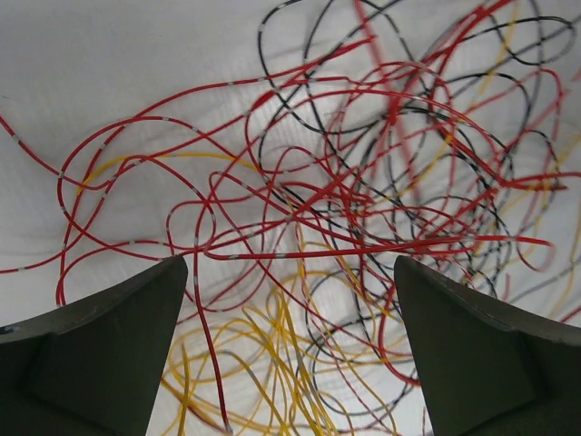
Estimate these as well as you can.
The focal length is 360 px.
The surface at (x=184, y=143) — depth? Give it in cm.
Around 16.7 centimeters.
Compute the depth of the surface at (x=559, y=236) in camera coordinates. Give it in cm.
It's roughly 23.2 centimeters from the lens.
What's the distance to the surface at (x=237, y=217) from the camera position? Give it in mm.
184 millimeters from the camera.
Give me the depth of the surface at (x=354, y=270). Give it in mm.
Depth: 209 millimeters.
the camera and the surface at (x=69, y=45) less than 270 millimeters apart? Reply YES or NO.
YES.
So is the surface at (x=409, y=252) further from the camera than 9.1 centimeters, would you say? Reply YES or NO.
YES.
